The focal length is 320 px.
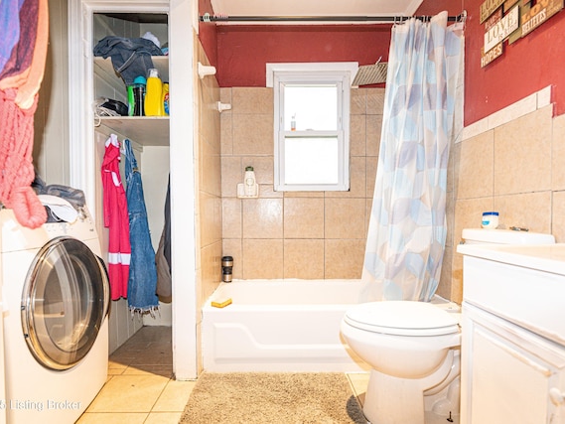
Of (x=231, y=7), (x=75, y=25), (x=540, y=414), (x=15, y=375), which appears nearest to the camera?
(x=540, y=414)

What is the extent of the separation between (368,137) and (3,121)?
2.22m

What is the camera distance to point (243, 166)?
2549 millimetres

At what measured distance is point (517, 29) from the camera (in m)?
1.35

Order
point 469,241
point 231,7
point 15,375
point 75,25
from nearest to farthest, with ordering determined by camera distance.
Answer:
1. point 15,375
2. point 469,241
3. point 75,25
4. point 231,7

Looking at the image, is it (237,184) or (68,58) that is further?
(237,184)

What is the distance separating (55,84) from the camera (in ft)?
5.75

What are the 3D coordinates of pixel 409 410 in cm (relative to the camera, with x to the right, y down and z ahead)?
(53, 82, 132)

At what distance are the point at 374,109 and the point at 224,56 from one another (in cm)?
127

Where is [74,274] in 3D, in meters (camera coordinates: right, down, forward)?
(-0.88, 0.27, 1.38)

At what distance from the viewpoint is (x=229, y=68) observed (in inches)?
102

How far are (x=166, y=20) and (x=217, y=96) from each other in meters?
0.68

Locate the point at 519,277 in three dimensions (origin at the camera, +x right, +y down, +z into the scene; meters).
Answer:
(0.53, 0.15, 0.71)

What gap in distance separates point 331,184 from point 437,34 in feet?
3.98

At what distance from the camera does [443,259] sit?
191 cm

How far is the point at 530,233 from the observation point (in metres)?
1.15

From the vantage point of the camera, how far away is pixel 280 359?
1.85 m

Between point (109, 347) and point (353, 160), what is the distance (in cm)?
217

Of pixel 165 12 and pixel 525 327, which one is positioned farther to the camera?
pixel 165 12

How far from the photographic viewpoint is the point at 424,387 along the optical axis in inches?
52.5

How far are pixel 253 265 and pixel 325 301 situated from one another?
63 centimetres

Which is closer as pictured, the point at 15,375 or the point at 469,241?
the point at 15,375

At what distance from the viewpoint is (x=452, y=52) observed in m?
1.79
